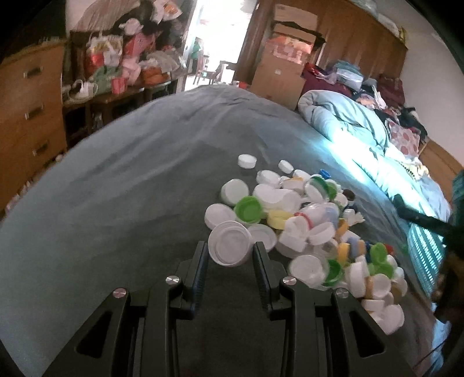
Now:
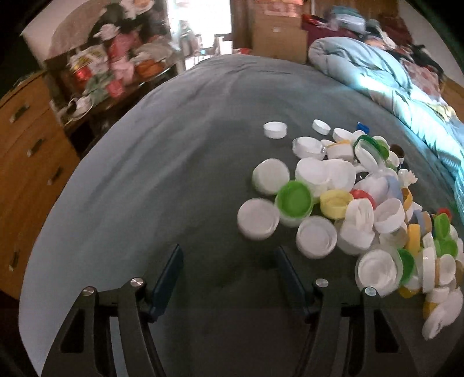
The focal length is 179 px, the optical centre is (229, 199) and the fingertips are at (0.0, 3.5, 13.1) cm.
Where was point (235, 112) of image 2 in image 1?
[219, 139]
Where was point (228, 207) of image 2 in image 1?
[199, 206]
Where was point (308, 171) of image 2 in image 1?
[263, 193]
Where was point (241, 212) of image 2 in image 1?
[208, 211]
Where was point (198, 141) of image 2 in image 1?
[185, 155]
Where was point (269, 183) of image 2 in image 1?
[233, 197]
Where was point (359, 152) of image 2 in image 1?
[307, 188]
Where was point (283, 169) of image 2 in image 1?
[245, 188]
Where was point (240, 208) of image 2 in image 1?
[207, 208]
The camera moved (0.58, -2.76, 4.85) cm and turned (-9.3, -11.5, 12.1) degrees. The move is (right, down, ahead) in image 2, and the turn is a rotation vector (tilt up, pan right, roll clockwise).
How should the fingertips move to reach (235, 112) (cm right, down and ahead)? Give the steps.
Match in image 1: (219, 139)
Lens distortion: small
Corrected for the turn = (219, 139) rotated by (9.3, 11.5, -12.1) degrees = (239, 104)
Parallax in y = 104 - 112 = -8 px, too small to triangulate
Depth by eye ≈ 26.8 cm
Right of the camera ≈ 1.0 cm
Down from the camera ≈ -14.4 cm
From the fingertips = (right, down, depth) - fingertips = (1.0, -14.4, 26.8) - (0.0, 3.5, 13.1) = (1.0, -17.9, 13.7) cm
Would closing now pinch that exact spot? no
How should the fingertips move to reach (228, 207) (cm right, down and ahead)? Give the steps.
Match in image 1: (199, 206)
Lens distortion: small
Corrected for the turn = (199, 206) rotated by (9.3, 11.5, -12.1) degrees = (234, 179)
Parallax in y = 179 - 207 = -28 px
Pixels from centre = 179 - 199 = -20 px
Depth = (focal length * move down - pixels from centre * move ahead) / parallax = (179 * (-2.76) - (-20) * 4.85) / (-28) = (-494.04 - (-97)) / (-28) = -397.04 / (-28) = 14.2 cm
Right of the camera = (x - centre x) * depth / focal length = (228 - 229) * 14.2 / 179 = -0.1 cm
Down from the camera = (y - centre y) * depth / focal length = (207 - 199) * 14.2 / 179 = 0.6 cm
From the fingertips = (right, down, depth) - fingertips = (-0.1, 0.6, 14.2) - (0.0, 3.5, 13.1) = (-0.1, -2.9, 1.1) cm
Would closing now pinch that exact spot? no
